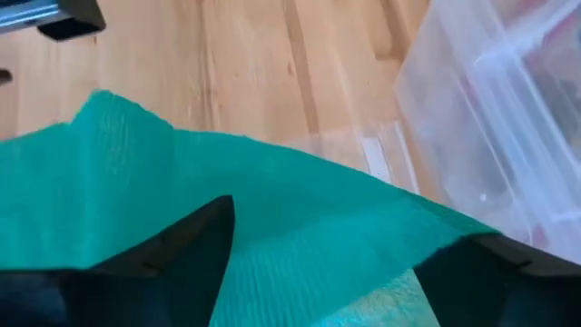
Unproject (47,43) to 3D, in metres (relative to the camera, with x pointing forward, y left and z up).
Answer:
(0.334, 0.278, 0.135)

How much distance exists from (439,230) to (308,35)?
0.294 m

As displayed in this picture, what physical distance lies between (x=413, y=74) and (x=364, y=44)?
84 mm

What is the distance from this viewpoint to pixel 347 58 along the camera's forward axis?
1.046ft

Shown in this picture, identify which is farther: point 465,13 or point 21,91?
point 21,91

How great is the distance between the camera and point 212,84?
0.316 m

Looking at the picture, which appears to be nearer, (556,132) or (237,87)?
(556,132)

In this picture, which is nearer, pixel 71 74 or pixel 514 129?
pixel 514 129

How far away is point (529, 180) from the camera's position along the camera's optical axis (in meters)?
0.138

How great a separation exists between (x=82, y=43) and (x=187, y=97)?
5.76 inches

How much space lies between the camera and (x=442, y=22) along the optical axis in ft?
0.536

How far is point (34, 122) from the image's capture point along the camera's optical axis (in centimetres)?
31.1

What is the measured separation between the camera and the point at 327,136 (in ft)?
0.978

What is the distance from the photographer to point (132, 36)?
333mm

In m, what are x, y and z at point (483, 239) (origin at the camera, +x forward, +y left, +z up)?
(0.071, -0.047, -0.019)

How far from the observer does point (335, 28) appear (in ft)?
1.076

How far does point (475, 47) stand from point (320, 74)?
7.08 inches
